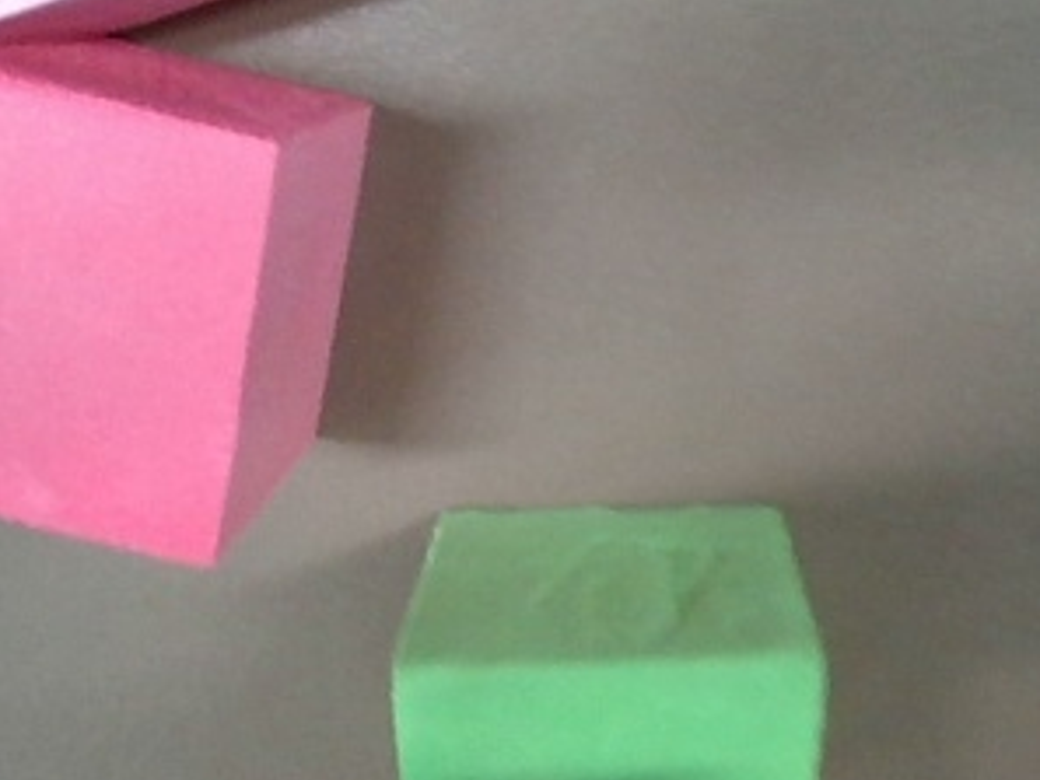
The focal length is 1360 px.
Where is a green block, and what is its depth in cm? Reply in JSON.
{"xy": [614, 669], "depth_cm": 18.7}
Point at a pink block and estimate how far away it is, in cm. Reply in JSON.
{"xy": [68, 250], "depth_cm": 17.3}
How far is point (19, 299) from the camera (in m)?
0.175
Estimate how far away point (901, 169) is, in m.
0.224
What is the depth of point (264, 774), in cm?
26.2
